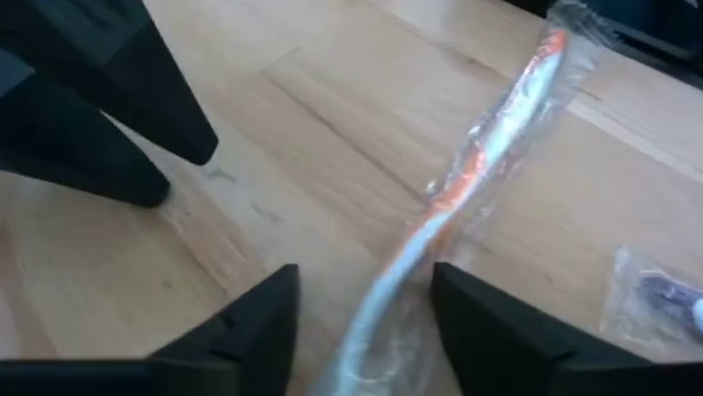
Give the distance from the end effector fingertips to the wrapped toothbrush at (457,217). Measure in centimeters. Roughly is fine. About 3 centimetres.
